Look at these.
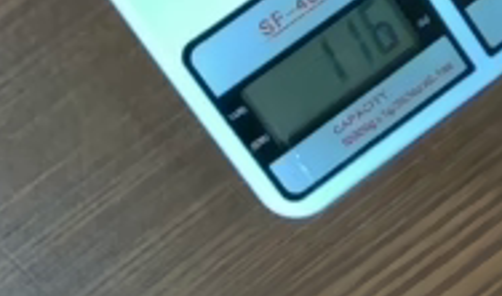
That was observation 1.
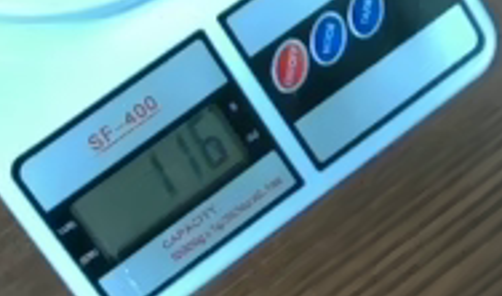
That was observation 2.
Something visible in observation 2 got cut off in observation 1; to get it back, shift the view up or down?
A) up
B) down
A
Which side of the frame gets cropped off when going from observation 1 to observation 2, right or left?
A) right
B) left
B
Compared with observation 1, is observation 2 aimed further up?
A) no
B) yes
B
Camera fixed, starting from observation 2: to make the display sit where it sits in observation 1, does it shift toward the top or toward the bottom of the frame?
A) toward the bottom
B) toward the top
B
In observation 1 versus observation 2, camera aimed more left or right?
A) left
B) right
A
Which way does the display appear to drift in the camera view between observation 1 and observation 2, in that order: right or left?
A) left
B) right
A
